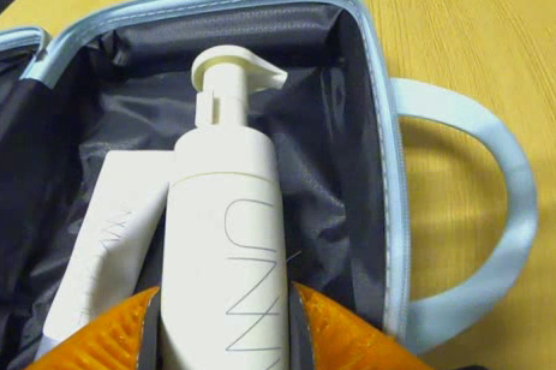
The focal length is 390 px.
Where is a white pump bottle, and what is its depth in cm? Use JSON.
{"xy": [221, 269], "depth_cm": 12.0}
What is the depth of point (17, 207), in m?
0.229
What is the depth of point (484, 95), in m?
0.253
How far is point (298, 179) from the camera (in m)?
0.237
